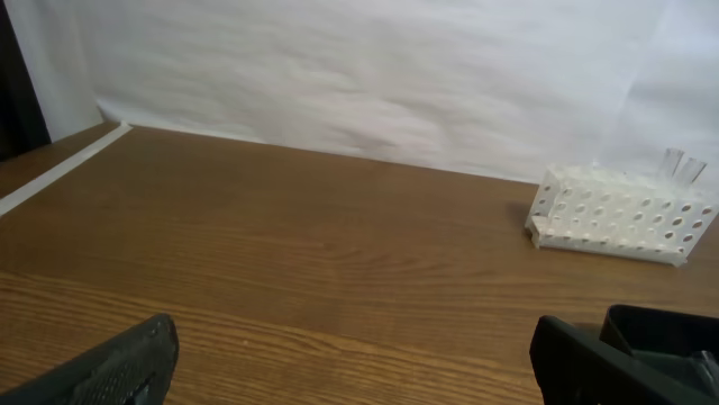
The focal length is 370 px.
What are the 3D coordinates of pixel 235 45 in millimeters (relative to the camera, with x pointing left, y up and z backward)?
(187, 254, -584)

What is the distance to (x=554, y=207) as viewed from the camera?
17.10 inches

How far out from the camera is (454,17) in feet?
1.677

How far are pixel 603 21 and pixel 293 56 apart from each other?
1.455ft

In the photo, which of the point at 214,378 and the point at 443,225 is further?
the point at 443,225

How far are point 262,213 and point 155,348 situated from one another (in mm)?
381

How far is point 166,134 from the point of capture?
661 mm

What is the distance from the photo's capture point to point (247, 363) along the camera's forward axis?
0.922 ft

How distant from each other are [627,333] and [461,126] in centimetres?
36.7

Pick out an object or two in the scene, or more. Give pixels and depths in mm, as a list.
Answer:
- white backdrop [371,78]: 573 mm
- rack [618,214]: 424 mm

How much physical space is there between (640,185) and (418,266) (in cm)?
28.1

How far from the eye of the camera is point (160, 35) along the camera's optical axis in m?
0.599

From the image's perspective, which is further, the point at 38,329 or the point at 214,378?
the point at 38,329

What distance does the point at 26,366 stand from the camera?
26.3cm

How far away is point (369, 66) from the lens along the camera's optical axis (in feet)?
1.851

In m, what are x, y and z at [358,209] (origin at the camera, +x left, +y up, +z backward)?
(-0.010, -0.008, -0.494)

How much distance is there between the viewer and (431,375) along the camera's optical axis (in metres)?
0.286

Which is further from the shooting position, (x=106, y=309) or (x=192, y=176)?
(x=192, y=176)
